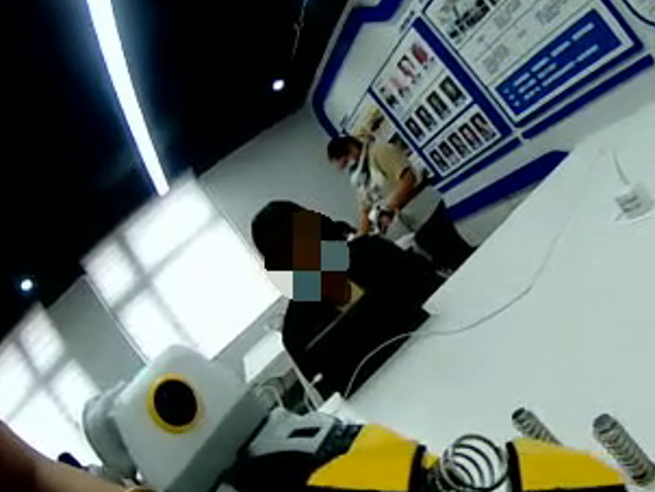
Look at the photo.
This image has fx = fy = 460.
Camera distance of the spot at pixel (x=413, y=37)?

3.08 meters

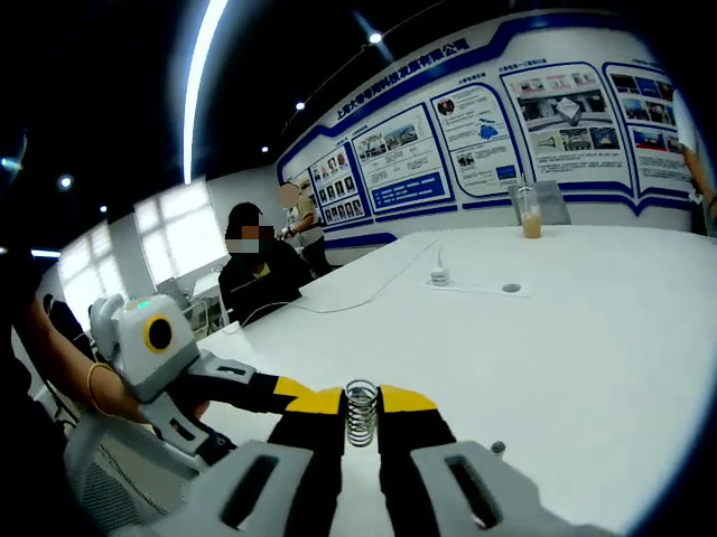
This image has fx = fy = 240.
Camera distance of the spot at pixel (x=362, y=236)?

3.43 meters

